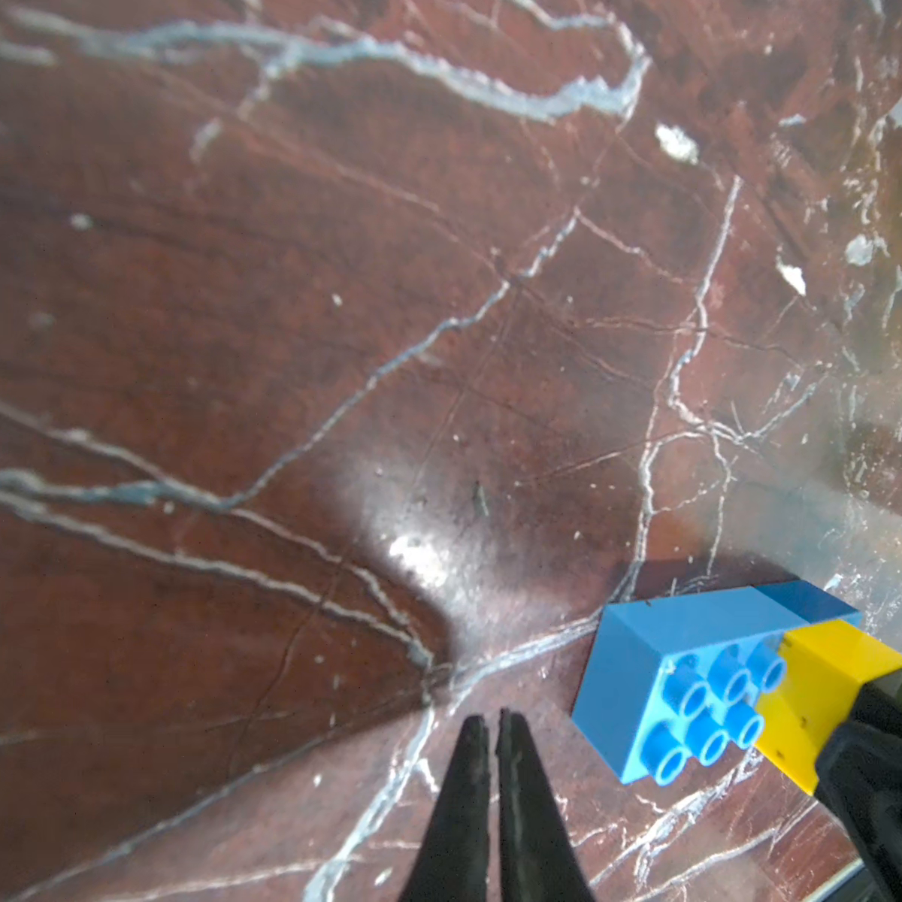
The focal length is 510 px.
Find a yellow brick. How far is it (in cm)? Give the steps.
Location: (817, 687)
Endpoints: (766, 757), (860, 631)
Span in pixels = √((860 − 766)² + (757 − 631)²) = 157 px
Physical span ≈ 4.5 cm
Depth = focal length × physical span / span in pixels = 510 × 4.5 / 157 = 14.6 cm
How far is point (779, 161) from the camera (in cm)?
10.5
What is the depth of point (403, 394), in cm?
7.9
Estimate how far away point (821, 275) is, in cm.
12.5
